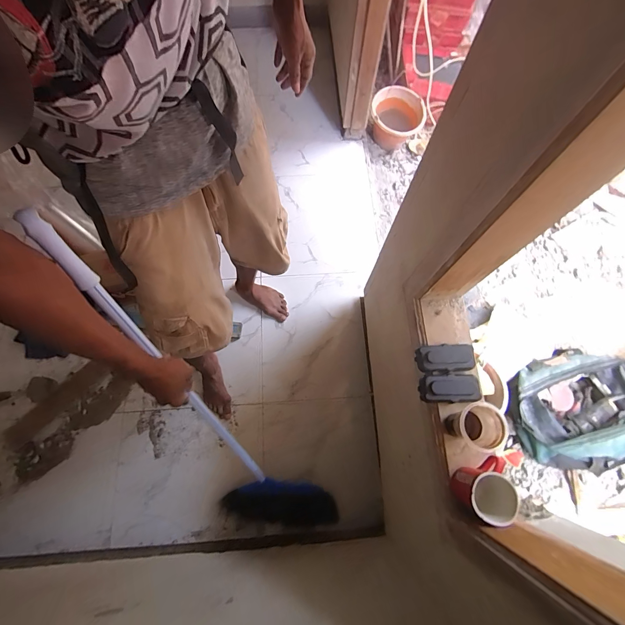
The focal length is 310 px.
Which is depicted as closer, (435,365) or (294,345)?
(435,365)

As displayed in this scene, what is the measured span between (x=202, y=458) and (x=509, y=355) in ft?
3.790

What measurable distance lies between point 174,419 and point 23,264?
2.933 ft

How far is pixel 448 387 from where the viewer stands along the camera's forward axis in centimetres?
55.9

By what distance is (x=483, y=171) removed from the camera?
38.1 cm

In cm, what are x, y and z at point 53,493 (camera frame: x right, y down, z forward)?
(-84.6, 59.1, 101.9)

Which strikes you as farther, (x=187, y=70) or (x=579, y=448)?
(x=579, y=448)

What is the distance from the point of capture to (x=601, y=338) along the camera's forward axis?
49.16 inches

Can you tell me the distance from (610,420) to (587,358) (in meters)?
0.213

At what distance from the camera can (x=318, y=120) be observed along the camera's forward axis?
1506 mm

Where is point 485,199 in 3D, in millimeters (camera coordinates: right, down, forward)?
(211, -137, 381)

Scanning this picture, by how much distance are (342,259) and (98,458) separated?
1.132 meters

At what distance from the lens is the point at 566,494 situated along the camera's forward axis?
1048mm

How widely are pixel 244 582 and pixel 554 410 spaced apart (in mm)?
1114

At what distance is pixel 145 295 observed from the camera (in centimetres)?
58.5

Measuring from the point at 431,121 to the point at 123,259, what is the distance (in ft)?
5.052

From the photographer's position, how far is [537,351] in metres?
1.178

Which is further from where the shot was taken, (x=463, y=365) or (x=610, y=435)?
(x=610, y=435)

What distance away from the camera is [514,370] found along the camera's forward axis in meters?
1.126

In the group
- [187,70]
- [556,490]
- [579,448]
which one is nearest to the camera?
[187,70]

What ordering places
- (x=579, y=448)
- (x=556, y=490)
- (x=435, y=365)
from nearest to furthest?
(x=435, y=365)
(x=579, y=448)
(x=556, y=490)

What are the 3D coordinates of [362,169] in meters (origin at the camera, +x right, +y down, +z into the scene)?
(0.229, -0.652, 1.427)

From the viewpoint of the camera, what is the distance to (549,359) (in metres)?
1.128
